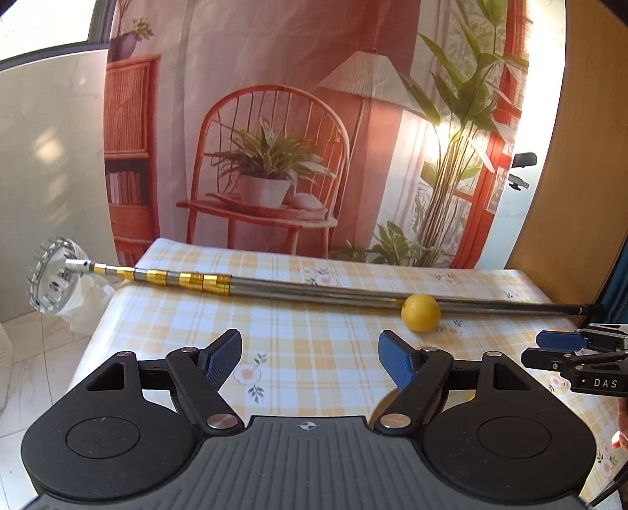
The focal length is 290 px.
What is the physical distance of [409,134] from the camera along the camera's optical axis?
2.251 ft

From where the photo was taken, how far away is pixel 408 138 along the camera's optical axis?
0.692 metres

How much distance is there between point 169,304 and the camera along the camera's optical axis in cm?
38.1

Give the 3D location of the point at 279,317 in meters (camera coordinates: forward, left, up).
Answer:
(0.401, 0.041, -0.071)

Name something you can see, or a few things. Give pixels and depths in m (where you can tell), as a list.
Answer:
- telescopic pole (314, 288): 0.426 m
- wooden panel (581, 177)
- checked tablecloth (314, 314): 0.416 m
- lemon (421, 312): 0.388 m

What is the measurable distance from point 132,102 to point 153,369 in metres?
0.839

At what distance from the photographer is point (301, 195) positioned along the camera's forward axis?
783 mm

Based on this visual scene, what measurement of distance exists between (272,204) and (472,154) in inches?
23.20

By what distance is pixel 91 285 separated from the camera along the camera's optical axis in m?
0.432

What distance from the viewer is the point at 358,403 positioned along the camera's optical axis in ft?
0.977

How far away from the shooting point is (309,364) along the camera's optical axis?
33.8 centimetres

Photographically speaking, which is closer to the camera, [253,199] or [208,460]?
[208,460]

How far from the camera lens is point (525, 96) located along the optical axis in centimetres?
58.5

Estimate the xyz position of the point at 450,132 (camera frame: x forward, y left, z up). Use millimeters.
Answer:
(673, -383, 361)

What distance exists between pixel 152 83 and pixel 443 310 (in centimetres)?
86.2

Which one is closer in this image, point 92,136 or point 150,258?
point 150,258

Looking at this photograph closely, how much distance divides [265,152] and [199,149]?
18.2 cm

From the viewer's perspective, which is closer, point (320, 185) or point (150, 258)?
point (150, 258)
